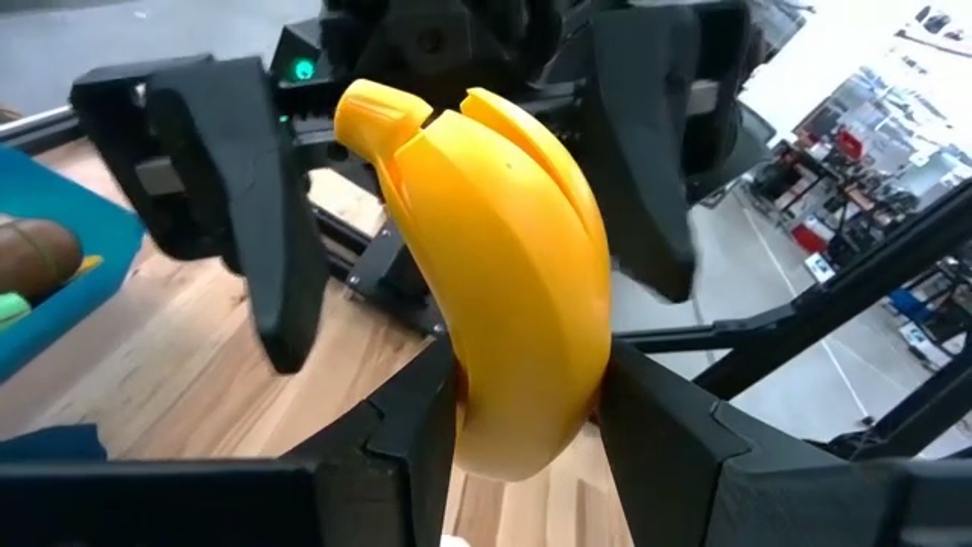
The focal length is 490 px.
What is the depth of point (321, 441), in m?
0.062
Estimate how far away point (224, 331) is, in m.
0.443
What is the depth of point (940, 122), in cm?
383.4
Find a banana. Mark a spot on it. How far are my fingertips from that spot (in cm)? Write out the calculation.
Where the fingertips would meet: pixel (534, 364), depth ≈ 11.0 cm
Banana: pixel (494, 260), depth ≈ 8.3 cm
Ahead = object depth - fingertip depth = 8.3 - 11.0 = -2.7 cm
Right of the fingertips ≈ -0.9 cm
Down from the fingertips ≈ -2.2 cm
Straight-line distance = √(ahead² + right² + down²) = √((-2.7)² + (-0.9)² + (-2.2)²) = 3.6 cm
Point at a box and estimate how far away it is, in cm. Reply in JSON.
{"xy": [61, 316], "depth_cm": 34.1}
